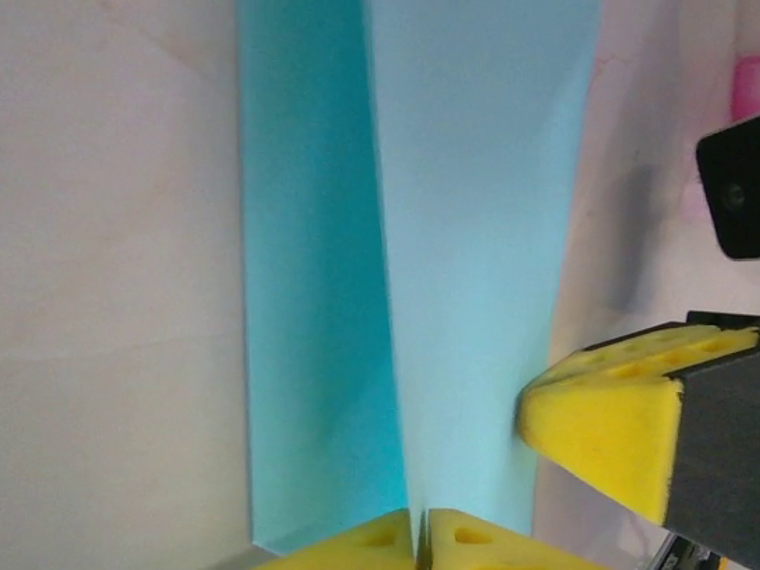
**Question:** Report the distance the sheet located at (x=471, y=209) lies ahead of the fingertips along the gripper's heading. Answer in cm. No need to be exact.
**Answer:** approx. 4 cm

**Question:** how much do i slide the jaws over and up or down so they're lined up on the sheet located at (x=471, y=209)
Answer in cm. No need to be exact.
**Answer:** right 1 cm, then up 5 cm

